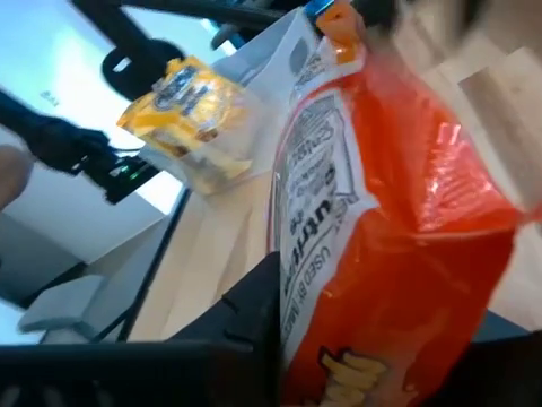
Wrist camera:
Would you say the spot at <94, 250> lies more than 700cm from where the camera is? No.
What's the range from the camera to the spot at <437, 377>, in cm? Roughly 6.0cm.
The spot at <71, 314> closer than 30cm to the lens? No.
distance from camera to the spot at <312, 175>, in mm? Roughly 68mm.
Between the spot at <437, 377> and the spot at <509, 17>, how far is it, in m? Roughly 0.299m.
